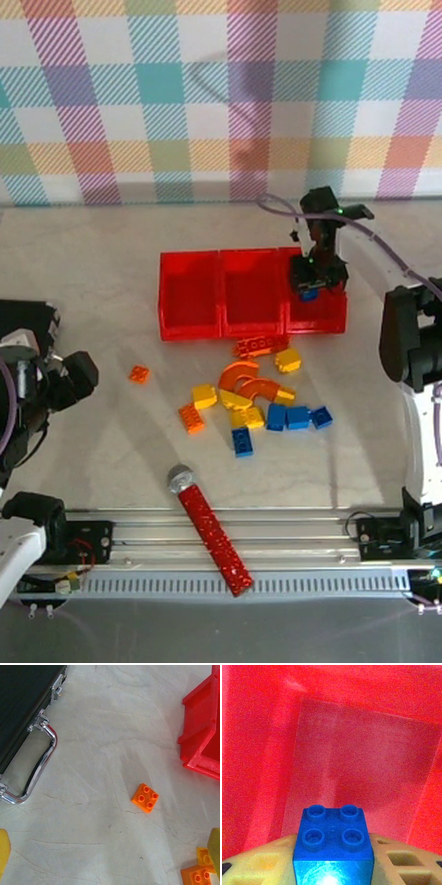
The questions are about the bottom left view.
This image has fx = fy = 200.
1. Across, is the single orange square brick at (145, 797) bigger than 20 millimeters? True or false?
True.
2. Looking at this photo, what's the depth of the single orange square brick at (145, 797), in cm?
28.3 centimeters from the camera.
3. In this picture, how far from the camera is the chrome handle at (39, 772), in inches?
Around 9.7 inches.
